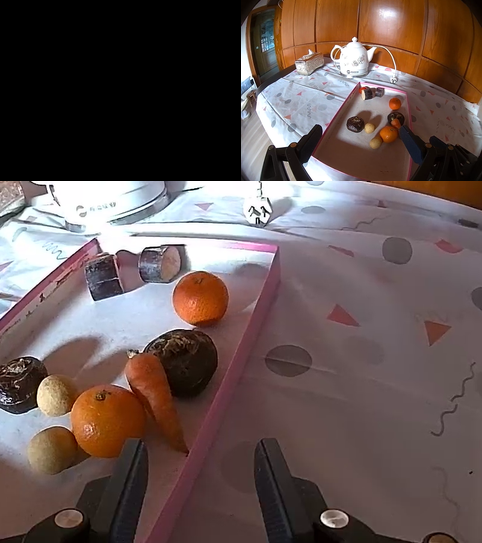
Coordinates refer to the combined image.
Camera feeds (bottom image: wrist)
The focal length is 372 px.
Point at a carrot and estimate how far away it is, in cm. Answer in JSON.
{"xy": [157, 399], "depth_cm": 18.8}
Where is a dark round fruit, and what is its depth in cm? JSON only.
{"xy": [185, 359], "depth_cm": 20.7}
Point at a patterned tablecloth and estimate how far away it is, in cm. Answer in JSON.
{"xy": [479, 350], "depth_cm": 22.4}
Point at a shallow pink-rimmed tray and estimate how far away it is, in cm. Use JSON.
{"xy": [245, 344], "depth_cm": 21.7}
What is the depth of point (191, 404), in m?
0.212
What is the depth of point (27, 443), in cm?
20.2
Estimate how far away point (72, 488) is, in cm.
17.7
